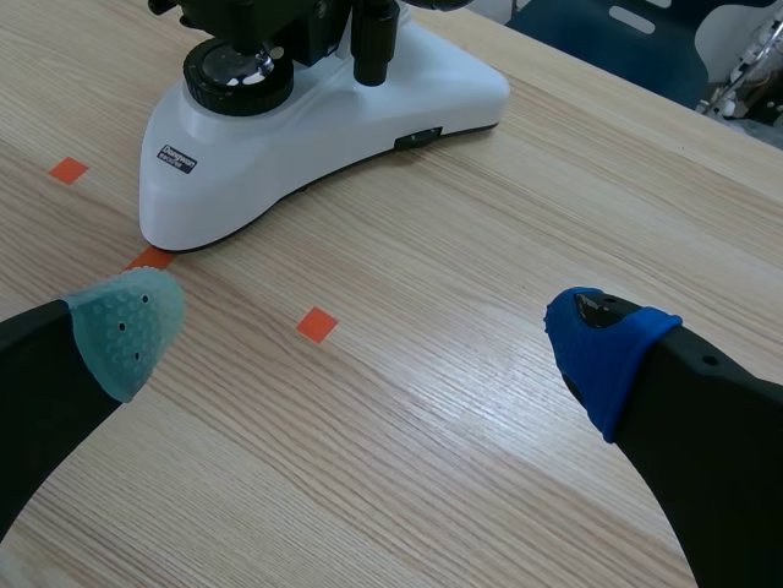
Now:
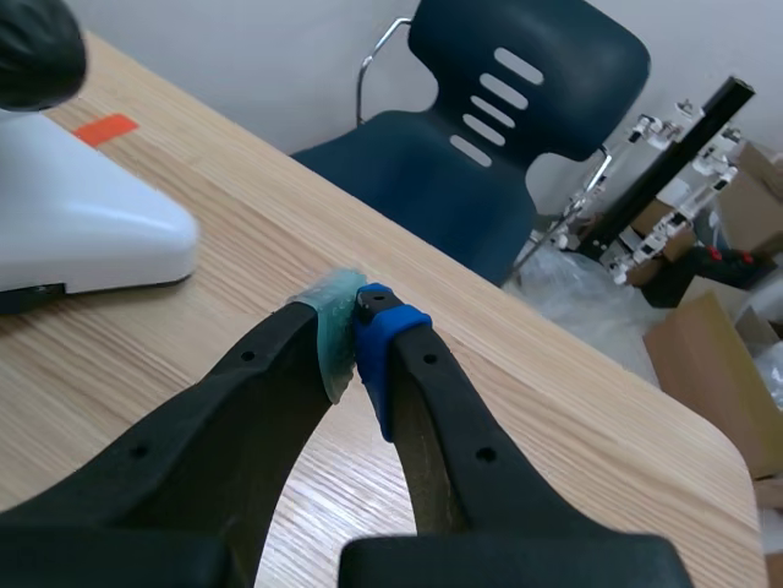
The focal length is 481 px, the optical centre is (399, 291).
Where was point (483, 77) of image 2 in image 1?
out of view
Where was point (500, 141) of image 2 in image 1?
[666, 4]
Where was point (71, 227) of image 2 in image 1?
[448, 87]
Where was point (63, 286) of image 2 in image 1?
[441, 129]
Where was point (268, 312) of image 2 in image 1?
[549, 144]
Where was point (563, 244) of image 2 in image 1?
[729, 111]
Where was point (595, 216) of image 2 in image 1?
[770, 74]
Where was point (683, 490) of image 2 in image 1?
out of view
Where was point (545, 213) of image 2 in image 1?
[709, 80]
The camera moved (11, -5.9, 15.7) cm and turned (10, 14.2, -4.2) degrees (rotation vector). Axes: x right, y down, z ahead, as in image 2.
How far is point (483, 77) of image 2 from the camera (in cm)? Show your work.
Match in image 1: out of view, so can't triangulate
Depth by eye: about 97.9 cm
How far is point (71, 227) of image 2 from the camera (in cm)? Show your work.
Match in image 1: (448, 87)
Lens distortion: small
With the camera's turn undone = (448, 87) rotated by (-10, -14.2, 4.2) degrees = (340, 180)
Disparity in x = 340 - 71 = 269 px
Pixels from centre = 340 - 399 = -59 px
Depth = (focal length * move right - pixels from centre * move ahead) / disparity = (481 * 11 - (-59) * 15.7) / 269 = (5291 - (-926.3)) / 269 = 6217.3 / 269 = 23.1 cm
